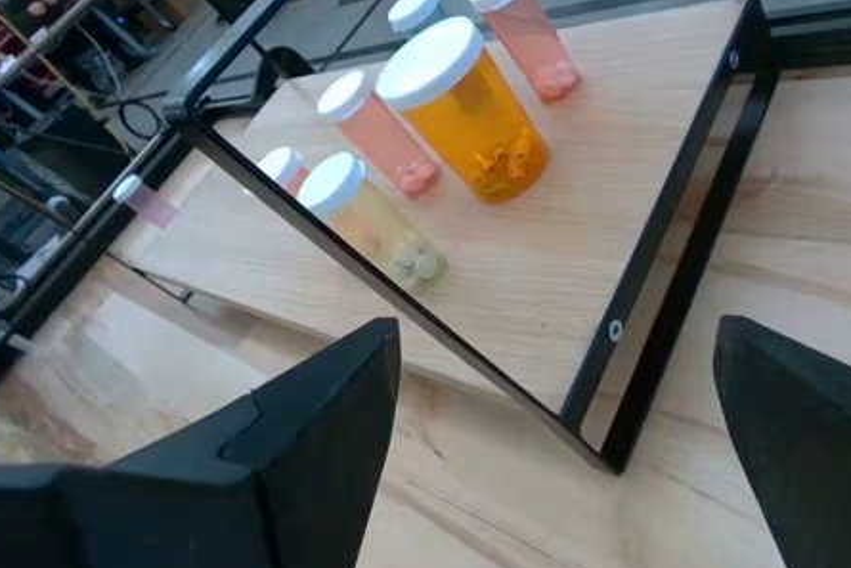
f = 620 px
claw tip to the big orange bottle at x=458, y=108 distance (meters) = 0.138
